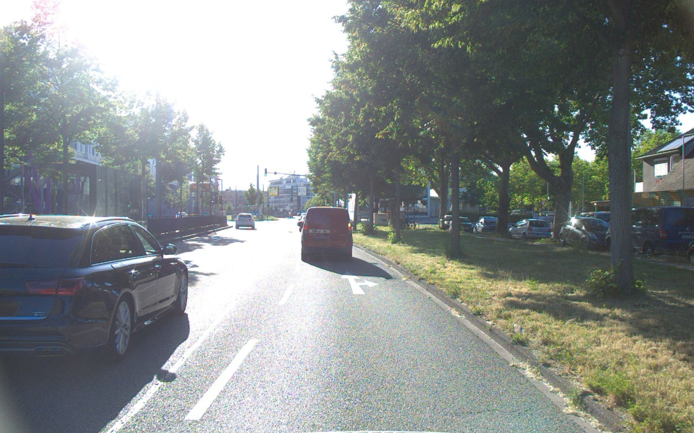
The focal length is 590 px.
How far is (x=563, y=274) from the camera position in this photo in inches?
549

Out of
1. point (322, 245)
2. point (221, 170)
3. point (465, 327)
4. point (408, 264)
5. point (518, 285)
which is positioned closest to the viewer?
point (465, 327)

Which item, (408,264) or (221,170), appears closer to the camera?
(408,264)

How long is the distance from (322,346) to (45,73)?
14.3 m

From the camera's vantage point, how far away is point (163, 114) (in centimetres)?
2699

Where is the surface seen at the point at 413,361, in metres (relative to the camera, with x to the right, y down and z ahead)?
(0.75, 1.55, 6.62)

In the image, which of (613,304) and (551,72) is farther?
(551,72)

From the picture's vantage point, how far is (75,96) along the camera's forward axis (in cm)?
1712

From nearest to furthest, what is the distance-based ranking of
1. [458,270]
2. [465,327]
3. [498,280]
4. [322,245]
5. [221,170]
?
1. [465,327]
2. [498,280]
3. [458,270]
4. [322,245]
5. [221,170]

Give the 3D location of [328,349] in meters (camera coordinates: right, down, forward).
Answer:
(-0.22, 1.50, 6.95)

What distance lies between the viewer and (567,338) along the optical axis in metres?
6.98

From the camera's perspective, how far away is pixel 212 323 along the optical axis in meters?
8.67

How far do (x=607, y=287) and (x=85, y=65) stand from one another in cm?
1554

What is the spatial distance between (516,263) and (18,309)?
14.7 m

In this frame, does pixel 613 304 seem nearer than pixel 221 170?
Yes

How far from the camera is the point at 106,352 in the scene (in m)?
5.49

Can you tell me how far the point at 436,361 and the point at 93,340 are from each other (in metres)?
3.55

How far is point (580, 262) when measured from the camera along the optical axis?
16.8 metres

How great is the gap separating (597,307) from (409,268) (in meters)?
7.39

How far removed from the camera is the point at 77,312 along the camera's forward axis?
15.3 feet

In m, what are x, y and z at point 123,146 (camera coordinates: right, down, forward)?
(-10.61, -3.15, 28.01)

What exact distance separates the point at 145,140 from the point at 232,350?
70.1 feet

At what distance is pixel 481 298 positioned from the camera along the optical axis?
10387mm
